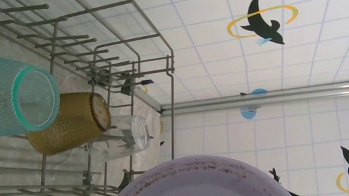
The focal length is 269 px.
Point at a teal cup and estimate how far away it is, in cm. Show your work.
Pixel: (18, 100)
Endpoints: (22, 62), (22, 133)
Span in pixels = 133 - 62 = 71 px
True span ≈ 5.8 cm
Distance = focal length × true span / span in pixels = 269 × 5.8 / 71 = 22.0 cm
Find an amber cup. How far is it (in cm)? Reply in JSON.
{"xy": [72, 124], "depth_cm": 30.4}
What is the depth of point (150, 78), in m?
0.697
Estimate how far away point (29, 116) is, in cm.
21.3
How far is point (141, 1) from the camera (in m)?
0.428
